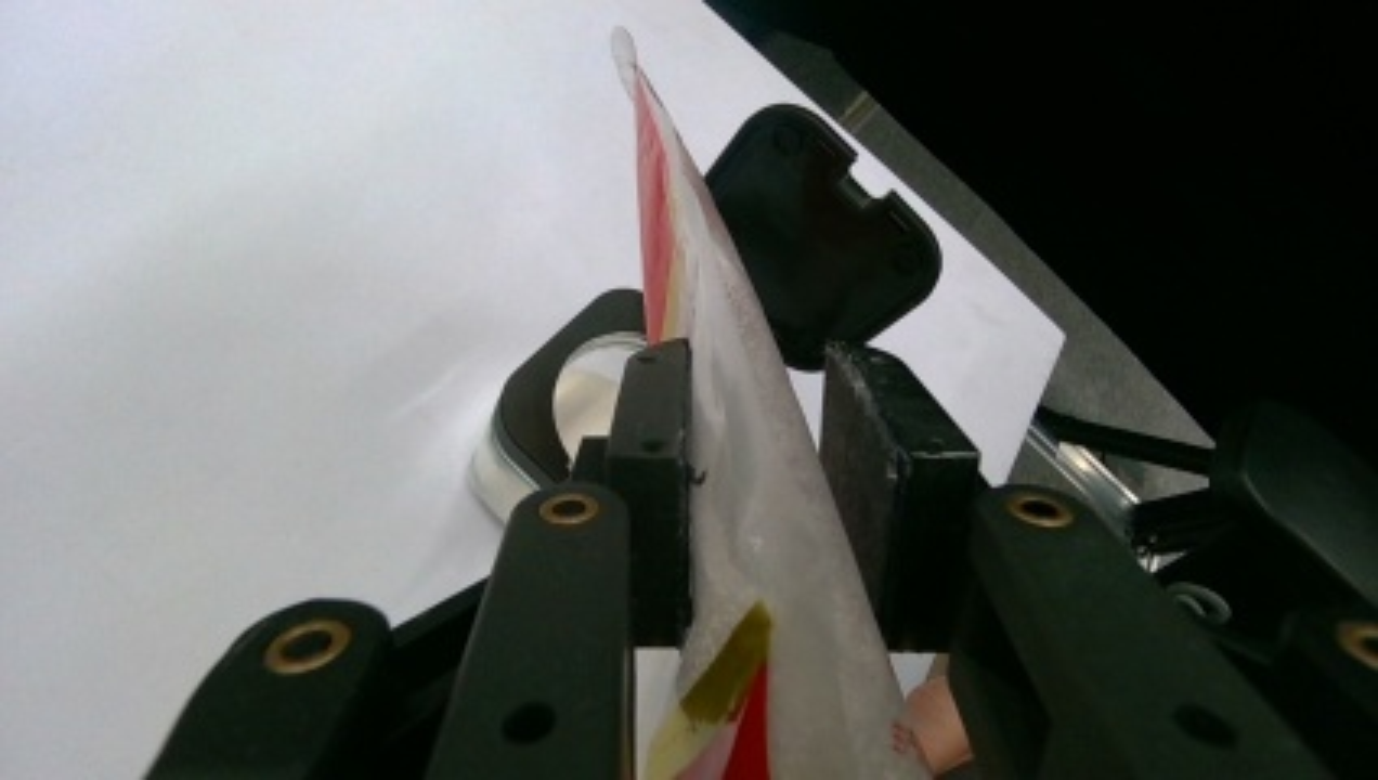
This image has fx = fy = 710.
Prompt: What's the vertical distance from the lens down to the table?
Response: about 28.3 cm

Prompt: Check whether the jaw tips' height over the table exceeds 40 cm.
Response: nope

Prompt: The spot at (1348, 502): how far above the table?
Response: about 9.2 cm

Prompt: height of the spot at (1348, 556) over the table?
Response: about 9.2 cm

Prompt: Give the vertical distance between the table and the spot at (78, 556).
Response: about 0.0 cm

